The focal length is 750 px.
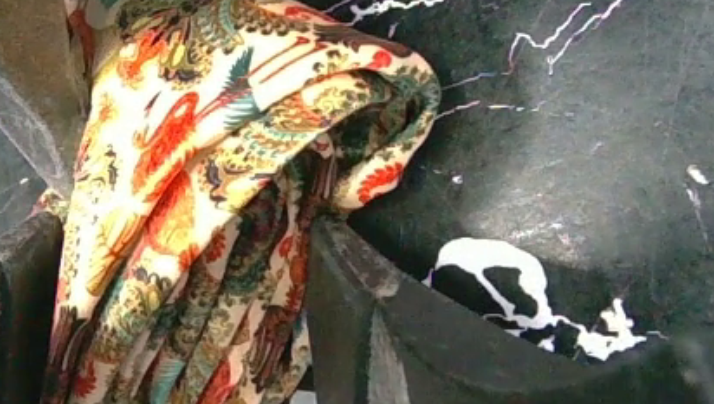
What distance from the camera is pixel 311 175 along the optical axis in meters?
0.14

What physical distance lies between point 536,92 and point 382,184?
1.25 inches

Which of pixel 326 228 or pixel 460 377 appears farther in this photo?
pixel 326 228

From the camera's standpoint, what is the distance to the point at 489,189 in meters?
0.14

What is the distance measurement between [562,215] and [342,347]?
0.179 ft

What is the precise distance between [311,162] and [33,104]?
4.9 centimetres

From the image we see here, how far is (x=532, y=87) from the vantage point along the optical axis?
5.53 inches

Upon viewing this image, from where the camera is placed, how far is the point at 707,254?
0.13 m

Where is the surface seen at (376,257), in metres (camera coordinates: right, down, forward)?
(0.002, 0.008, 0.119)

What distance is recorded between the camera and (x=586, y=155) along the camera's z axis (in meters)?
0.14

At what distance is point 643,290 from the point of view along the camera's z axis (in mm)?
132

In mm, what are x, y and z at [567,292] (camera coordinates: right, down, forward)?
(35, 15, 137)

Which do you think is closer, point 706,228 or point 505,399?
point 505,399

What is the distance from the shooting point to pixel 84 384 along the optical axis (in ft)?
0.37

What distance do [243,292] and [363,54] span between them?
5.1 cm

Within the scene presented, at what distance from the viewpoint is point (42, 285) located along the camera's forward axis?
119 mm

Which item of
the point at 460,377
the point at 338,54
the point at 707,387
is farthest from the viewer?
the point at 338,54

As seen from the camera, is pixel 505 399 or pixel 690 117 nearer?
pixel 505 399

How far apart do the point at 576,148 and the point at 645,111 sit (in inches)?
0.48

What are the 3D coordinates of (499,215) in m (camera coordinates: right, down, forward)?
(0.025, 0.002, 0.143)

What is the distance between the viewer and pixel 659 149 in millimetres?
131

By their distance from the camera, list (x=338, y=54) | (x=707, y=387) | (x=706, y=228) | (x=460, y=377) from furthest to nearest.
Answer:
(x=706, y=228) → (x=338, y=54) → (x=460, y=377) → (x=707, y=387)

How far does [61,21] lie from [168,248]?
0.116ft
